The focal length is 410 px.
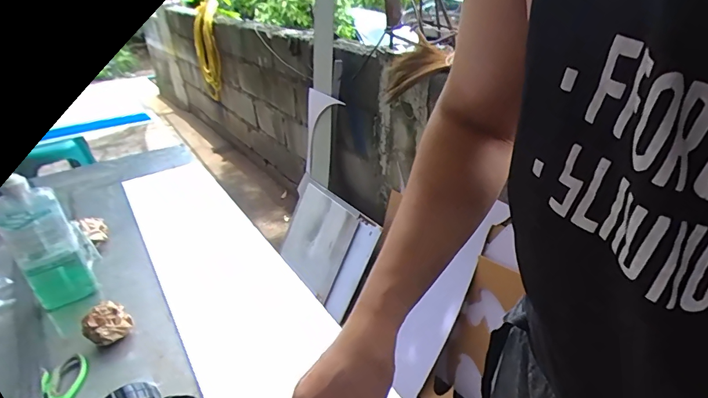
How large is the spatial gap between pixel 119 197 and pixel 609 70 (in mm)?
1160

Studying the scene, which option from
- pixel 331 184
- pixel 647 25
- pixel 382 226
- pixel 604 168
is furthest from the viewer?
pixel 331 184

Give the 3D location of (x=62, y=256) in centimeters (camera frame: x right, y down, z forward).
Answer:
(-50.1, 10.0, 71.9)

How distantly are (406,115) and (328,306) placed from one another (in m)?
0.84

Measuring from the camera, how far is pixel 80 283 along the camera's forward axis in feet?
2.63

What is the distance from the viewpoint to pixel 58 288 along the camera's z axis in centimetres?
75.2

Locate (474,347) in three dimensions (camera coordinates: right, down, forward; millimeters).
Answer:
(404, 496, 1356)

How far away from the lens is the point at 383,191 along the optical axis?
1758 millimetres

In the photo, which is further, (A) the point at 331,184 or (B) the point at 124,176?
(A) the point at 331,184

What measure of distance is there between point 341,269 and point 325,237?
0.19m

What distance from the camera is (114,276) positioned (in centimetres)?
81.8

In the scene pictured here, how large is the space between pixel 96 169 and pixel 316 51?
3.858 feet

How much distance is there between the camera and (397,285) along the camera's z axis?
35.9 centimetres

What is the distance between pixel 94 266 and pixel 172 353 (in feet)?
0.90

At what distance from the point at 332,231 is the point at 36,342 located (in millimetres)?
1222

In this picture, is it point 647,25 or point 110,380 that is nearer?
point 647,25

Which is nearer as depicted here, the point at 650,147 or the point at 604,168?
the point at 650,147

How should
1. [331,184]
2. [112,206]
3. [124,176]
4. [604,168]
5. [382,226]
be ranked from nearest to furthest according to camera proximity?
1. [604,168]
2. [112,206]
3. [124,176]
4. [382,226]
5. [331,184]

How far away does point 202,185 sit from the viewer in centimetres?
119.1

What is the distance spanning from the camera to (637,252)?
0.22 meters

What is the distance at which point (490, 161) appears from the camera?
16.11 inches

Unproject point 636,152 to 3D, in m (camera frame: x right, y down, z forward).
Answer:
(0.142, -0.023, 0.205)

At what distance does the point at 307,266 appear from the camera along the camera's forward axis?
6.005 ft
